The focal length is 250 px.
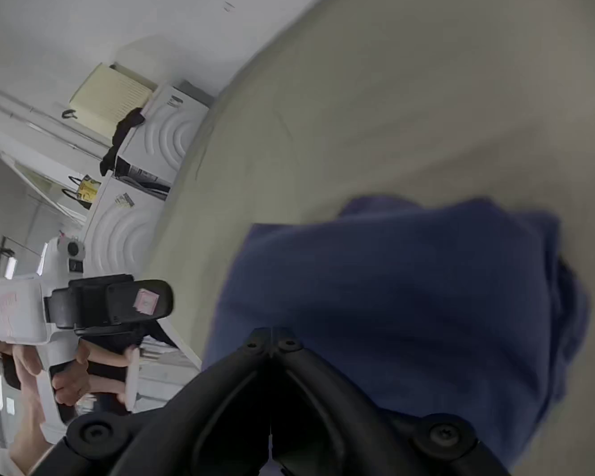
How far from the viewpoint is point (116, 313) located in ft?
0.533

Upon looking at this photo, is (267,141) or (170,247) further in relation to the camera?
(170,247)

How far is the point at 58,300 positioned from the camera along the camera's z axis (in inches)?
5.55

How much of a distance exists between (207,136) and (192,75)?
880 millimetres

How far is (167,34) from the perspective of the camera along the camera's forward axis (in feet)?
3.117

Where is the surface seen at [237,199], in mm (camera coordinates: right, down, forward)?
(-89, -57, 364)

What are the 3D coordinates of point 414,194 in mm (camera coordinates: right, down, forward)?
(72, -26, 145)

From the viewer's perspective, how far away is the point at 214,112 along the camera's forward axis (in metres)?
0.871

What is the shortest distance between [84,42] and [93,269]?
150.0 centimetres

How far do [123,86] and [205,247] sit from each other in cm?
150.9

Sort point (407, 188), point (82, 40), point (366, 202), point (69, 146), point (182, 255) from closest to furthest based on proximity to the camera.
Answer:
point (407, 188) < point (366, 202) < point (182, 255) < point (82, 40) < point (69, 146)

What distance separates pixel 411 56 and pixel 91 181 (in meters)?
1.336

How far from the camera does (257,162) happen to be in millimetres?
350

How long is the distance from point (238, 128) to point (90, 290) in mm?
440

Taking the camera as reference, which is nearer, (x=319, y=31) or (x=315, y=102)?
(x=315, y=102)

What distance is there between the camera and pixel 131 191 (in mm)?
1022

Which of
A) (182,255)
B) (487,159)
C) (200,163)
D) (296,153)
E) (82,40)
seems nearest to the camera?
(487,159)

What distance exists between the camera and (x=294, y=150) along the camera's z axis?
0.277 m

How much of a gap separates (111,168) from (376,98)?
1349mm

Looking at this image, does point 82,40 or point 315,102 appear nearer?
point 315,102

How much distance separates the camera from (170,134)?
1.151 metres

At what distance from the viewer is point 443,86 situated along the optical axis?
143 mm

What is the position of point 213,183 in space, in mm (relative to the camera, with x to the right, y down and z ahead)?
(-175, -113, 499)
